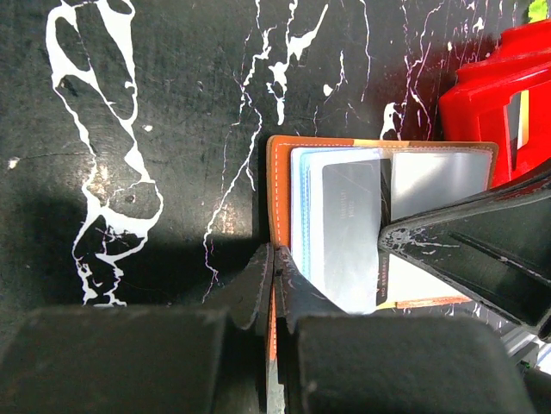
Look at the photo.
Query: Which has the larger depth value, the spot at pixel (200, 134) or the spot at pixel (21, 344)? Return JSON.
Result: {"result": "spot at pixel (200, 134)"}
Query: Using depth, how far is the spot at pixel (145, 231) from the spot at pixel (21, 344)? Measure in centimeters. Return JSON.
Result: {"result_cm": 8.8}
Query: Please give distance of the spot at pixel (200, 134) from the spot at pixel (213, 241). Measure in centimeters. Return JSON.
Result: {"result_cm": 4.2}
Query: Let me know whether the spot at pixel (213, 241) is farther from the camera than 20 cm. Return JSON.
Result: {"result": false}
Query: What distance is the spot at pixel (78, 109) from the camera at? Measure in centimeters. Return JSON.
Result: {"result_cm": 10.0}
Query: how far is it the spot at pixel (514, 280) to the spot at pixel (78, 109)
Measure in centimeters. Return JSON.
Result: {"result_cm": 19.0}
